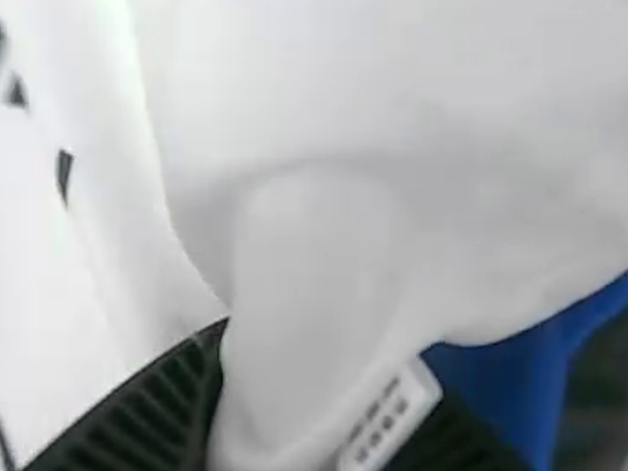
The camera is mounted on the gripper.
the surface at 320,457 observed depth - 11.0 centimeters
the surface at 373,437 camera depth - 10.4 centimeters
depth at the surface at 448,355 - 16.9 centimeters
